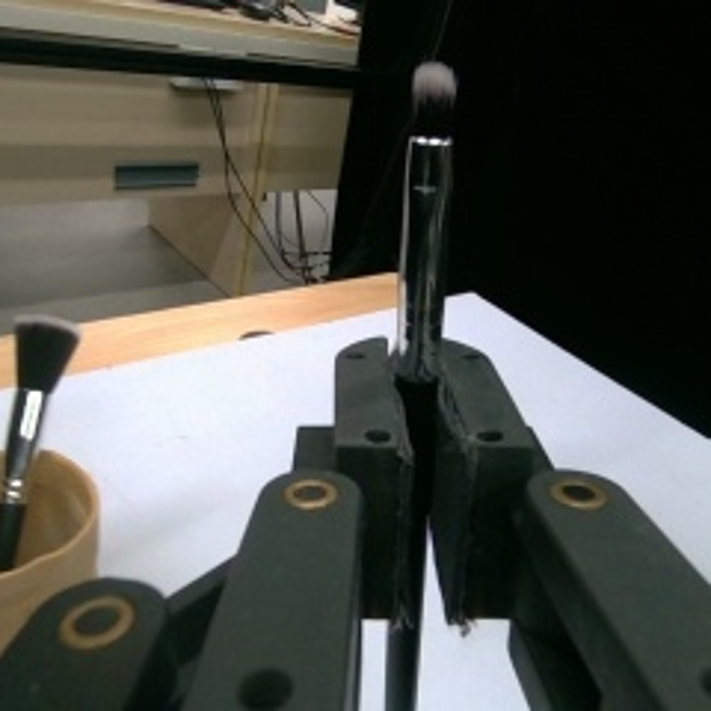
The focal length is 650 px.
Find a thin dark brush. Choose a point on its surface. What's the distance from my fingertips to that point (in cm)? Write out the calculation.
Where the fingertips would meet: at (396, 397), depth ≈ 11.4 cm
Thin dark brush: at (45, 333), depth ≈ 26.0 cm
Forward = object depth - fingertip depth = 26.0 - 11.4 = 14.6 cm
Right of the fingertips ≈ -13.0 cm
Down from the fingertips ≈ -1.6 cm
Distance = sqrt(forward^2 + right^2 + down^2) = sqrt(14.6^2 + (-13.0)^2 + (-1.6)^2) = 19.6 cm
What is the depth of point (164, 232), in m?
2.11
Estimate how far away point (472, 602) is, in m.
0.08
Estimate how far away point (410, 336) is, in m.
0.09
